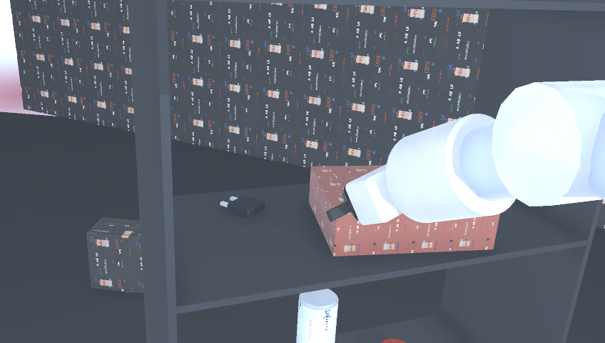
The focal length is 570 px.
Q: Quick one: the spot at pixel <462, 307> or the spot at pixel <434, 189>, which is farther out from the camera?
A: the spot at pixel <462, 307>
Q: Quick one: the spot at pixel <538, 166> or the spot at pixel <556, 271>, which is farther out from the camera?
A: the spot at pixel <556, 271>
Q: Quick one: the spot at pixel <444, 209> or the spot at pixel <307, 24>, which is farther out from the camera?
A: the spot at pixel <307, 24>
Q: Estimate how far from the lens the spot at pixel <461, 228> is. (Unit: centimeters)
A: about 71.0 cm
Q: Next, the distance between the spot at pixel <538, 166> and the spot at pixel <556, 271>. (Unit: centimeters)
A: about 60.9 cm
